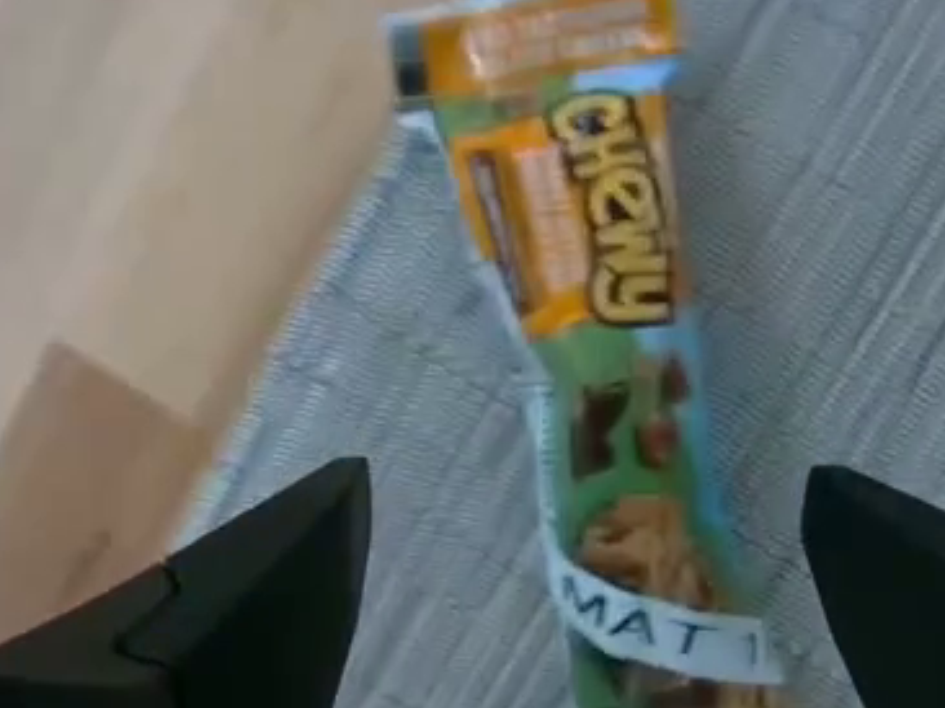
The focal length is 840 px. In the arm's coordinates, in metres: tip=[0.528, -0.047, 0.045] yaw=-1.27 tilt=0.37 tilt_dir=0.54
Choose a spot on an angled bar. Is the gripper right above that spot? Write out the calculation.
Angled bar: pixel (600, 381)
Spot straight below the gripper: (606, 492)
Gap right in the picture ≈ -0.001 m
Gap up in the picture ≈ 0.017 m
Picture right, in the arm's axes = (cos(yaw), sin(yaw)) = (cos(-1.27), sin(-1.27)) = (0.296, -0.955)
Picture up, in the arm's axes = (-sin(yaw), cos(yaw)) = (0.955, 0.296)
Move = gap right × picture right + gap up × picture up = -0.001 × (0.296, -0.955) + 0.017 × (0.955, 0.296) = (0.016, 0.006) m
Goal = tip + move = (0.528, -0.047) + (0.016, 0.006) = (0.544, -0.041) m
Length of the move = √(0.016² + 0.006²) = 0.017 m
Lined up (within 0.02 m)? 0.017 < 0.02, so yes
